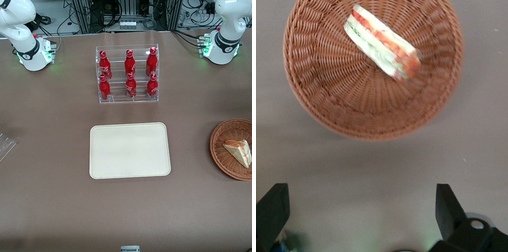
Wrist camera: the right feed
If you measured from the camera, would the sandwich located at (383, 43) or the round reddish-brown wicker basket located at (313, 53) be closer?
the sandwich

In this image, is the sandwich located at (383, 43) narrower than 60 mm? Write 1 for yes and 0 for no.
1

